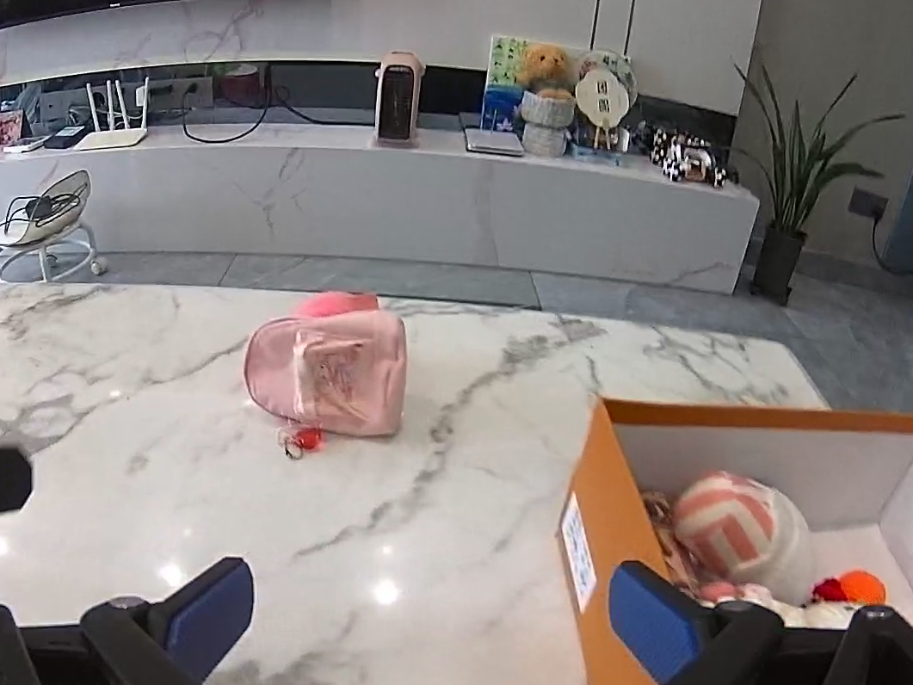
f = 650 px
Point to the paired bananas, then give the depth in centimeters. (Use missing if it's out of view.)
missing
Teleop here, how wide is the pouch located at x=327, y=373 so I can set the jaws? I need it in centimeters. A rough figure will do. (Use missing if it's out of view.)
13
